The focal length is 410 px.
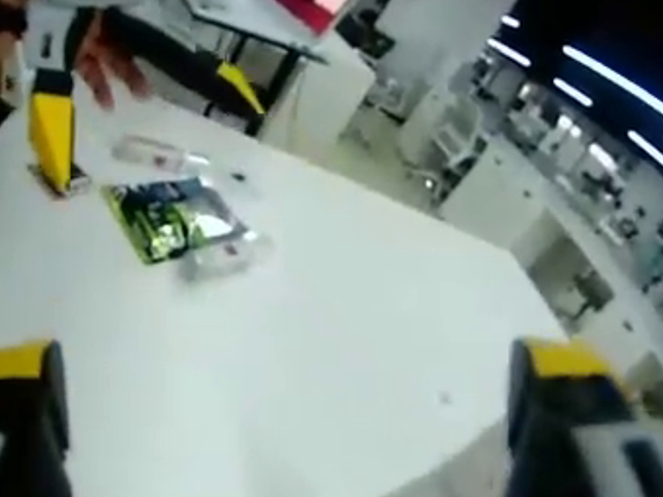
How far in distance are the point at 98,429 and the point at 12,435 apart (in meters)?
0.234

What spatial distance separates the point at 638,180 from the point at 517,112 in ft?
6.842

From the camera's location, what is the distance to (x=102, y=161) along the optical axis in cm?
44.0

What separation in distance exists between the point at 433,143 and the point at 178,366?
12.126ft

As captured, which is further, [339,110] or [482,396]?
[339,110]

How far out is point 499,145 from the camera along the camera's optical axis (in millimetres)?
3308

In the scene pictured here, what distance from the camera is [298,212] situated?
0.626 metres

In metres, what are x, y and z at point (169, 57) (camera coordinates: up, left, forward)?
(0.130, 0.112, 0.246)

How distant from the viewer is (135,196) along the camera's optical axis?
1.432 ft

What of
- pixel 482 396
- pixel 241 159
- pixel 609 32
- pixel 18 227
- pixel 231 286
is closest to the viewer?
pixel 18 227

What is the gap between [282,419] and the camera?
1.153 feet

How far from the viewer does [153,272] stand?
0.381 meters

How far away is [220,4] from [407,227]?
56.7 centimetres

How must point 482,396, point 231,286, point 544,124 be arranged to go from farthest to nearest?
point 544,124
point 482,396
point 231,286

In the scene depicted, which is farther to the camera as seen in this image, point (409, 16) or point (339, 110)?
point (409, 16)

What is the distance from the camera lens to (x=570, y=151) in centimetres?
494.9

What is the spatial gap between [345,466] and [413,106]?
4260 millimetres

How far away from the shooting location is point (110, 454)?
23.7cm

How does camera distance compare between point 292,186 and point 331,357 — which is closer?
point 331,357

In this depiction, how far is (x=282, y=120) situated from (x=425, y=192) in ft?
6.027

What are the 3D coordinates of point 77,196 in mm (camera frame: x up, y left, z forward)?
(46, 271, 378)

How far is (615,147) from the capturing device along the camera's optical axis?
181.97 inches

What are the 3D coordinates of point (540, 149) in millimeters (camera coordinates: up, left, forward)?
(1249, -2985, 5145)
